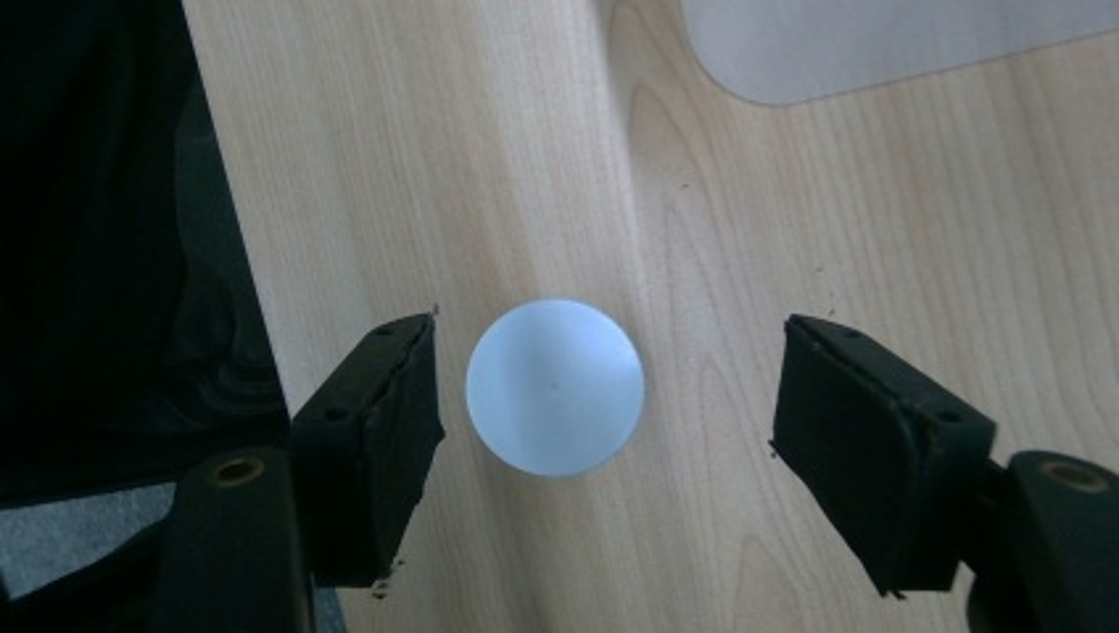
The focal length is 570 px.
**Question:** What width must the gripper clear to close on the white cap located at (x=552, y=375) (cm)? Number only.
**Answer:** 3.9

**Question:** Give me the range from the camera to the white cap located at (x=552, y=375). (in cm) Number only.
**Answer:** 12.7

